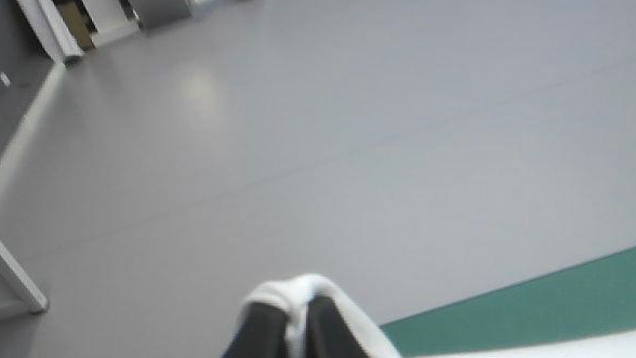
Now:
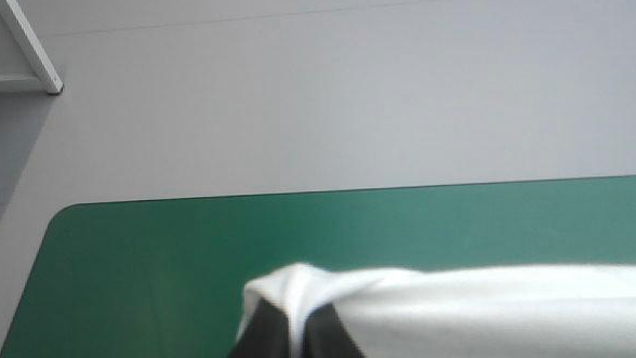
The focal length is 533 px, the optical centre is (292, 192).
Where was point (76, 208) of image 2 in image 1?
out of view
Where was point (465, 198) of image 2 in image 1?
[444, 321]
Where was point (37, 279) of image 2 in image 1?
out of view
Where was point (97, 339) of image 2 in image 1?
out of view
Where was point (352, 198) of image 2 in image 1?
hidden
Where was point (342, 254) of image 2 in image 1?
out of view
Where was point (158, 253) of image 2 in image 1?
out of view
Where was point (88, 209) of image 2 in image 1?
out of view
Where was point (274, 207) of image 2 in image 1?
out of view
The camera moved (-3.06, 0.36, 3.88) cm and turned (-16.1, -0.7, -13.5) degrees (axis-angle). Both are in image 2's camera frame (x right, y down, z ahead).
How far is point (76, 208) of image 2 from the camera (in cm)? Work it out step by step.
In image 1: out of view, so can't triangulate
Depth ≈ 67.5 cm
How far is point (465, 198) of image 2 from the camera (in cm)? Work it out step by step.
In image 1: (444, 321)
Lens distortion: small
Corrected for the turn = (444, 321) rotated by (16.1, 0.7, 13.5) degrees = (430, 202)
Parallax in x = 430 - 465 = -35 px
Pixels from centre = 430 - 292 = 138 px
Depth = (focal length × move right - pixels from centre × move ahead) / parallax = (533 × (-3.06) - 138 × 3.88) / (-35) = (-1630.98 - 535.44) / (-35) = -2166.42 / (-35) = 61.9 cm
